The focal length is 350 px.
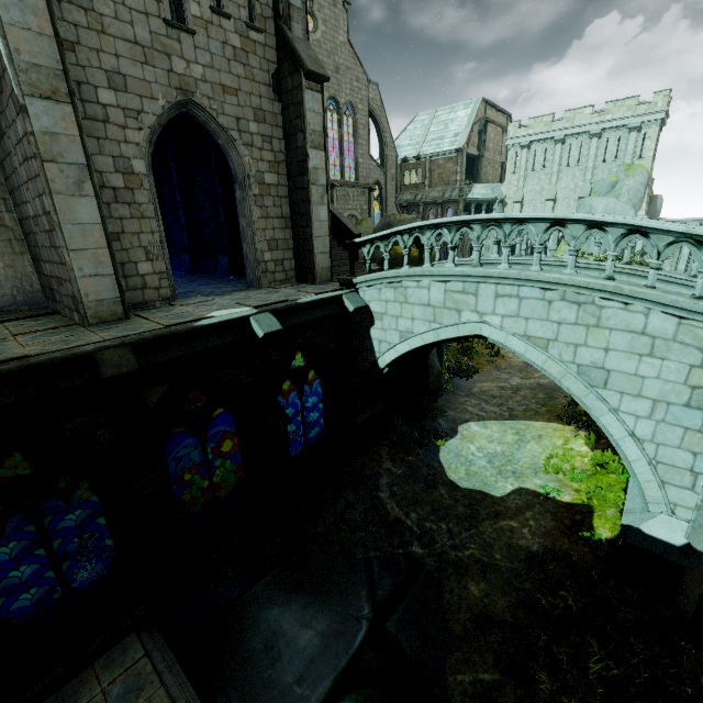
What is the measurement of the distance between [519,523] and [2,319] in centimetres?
1405

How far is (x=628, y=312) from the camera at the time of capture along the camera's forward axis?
6.75 m

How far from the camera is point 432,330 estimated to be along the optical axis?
31.5 feet

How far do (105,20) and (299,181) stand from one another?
17.9 feet

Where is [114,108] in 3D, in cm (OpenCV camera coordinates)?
(-531, -546, 789)

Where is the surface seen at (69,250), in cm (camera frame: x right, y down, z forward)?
(-558, -199, 696)

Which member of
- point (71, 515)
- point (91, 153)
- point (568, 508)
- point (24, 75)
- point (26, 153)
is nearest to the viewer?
point (24, 75)

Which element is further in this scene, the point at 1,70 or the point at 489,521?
the point at 489,521

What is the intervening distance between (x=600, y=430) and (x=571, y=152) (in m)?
37.4

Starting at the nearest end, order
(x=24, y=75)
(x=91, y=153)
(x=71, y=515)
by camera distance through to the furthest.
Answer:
(x=24, y=75) < (x=91, y=153) < (x=71, y=515)

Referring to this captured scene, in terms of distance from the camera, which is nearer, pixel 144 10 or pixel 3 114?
pixel 3 114

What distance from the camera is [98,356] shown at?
19.7 ft

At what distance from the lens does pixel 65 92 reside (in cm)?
647

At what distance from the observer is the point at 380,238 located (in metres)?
10.2

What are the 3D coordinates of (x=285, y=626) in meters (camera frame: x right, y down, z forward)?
(-1.48, 6.12, 7.82)

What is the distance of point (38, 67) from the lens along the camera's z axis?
6.16 metres

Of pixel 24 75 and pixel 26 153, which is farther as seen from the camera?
pixel 26 153

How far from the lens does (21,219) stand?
8867mm

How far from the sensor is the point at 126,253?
8602 millimetres

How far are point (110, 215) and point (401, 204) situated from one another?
43.9 m

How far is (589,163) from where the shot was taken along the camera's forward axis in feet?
118

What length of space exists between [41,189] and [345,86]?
111 feet

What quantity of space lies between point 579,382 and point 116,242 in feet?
36.3
